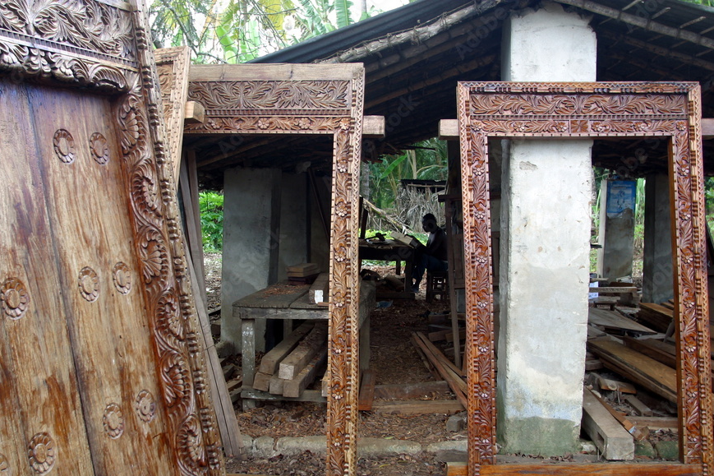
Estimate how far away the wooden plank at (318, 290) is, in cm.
512.5
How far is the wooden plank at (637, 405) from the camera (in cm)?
455.9
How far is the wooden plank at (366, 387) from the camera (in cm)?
514.8
